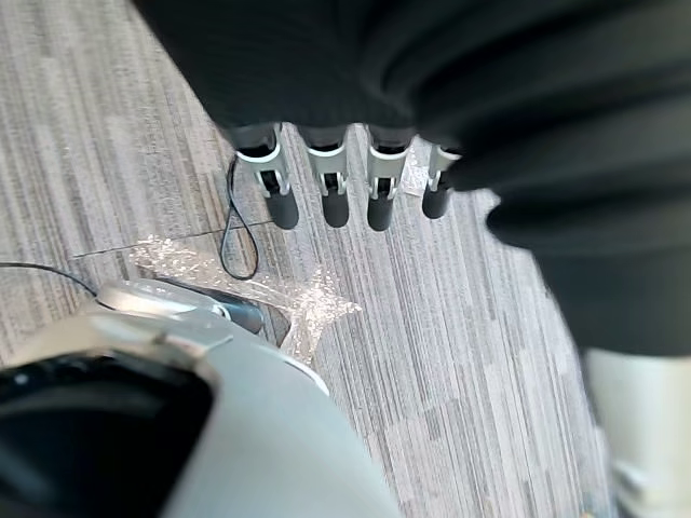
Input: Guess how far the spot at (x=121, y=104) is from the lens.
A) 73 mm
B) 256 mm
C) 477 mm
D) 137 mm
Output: C
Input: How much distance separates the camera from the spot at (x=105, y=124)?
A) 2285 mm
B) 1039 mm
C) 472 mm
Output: C
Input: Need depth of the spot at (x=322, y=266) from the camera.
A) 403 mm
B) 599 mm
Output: B
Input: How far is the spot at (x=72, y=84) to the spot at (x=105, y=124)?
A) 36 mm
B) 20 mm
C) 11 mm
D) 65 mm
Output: D
